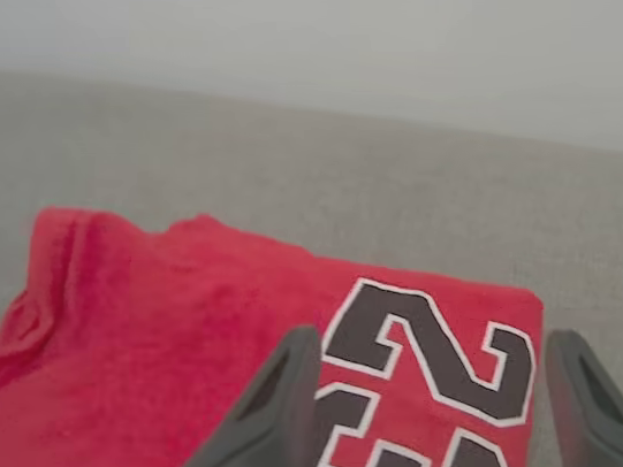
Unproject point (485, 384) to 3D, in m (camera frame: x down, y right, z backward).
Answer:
(0.056, 0.063, -0.199)

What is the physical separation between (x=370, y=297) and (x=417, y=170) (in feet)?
0.55

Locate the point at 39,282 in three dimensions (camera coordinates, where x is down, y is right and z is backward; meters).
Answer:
(0.021, -0.111, -0.261)

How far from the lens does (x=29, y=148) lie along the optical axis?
0.45 m

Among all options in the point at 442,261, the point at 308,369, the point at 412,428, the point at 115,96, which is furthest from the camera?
the point at 115,96

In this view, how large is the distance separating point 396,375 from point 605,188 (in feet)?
0.74

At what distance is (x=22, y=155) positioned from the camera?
44.5 centimetres

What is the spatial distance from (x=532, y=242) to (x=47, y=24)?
66.6 centimetres

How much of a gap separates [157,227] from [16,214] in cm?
9.4

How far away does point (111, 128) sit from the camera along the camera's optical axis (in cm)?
46.4

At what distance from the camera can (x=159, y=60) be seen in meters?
0.71

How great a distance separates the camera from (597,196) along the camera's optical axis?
1.104 feet

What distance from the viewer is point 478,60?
55.7cm

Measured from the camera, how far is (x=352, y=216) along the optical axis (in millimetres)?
339

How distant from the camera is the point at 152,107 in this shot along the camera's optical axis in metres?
0.49

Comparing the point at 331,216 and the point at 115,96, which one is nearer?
the point at 331,216

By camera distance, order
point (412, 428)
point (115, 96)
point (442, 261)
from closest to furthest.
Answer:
point (412, 428), point (442, 261), point (115, 96)

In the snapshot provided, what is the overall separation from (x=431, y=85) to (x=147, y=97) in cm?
27.6

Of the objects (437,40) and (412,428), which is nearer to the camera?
(412,428)

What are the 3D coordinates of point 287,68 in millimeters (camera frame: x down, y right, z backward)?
(-183, -25, -652)

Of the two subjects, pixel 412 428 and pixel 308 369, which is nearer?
pixel 308 369

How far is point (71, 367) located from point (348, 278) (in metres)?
0.11

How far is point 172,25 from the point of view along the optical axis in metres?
0.68
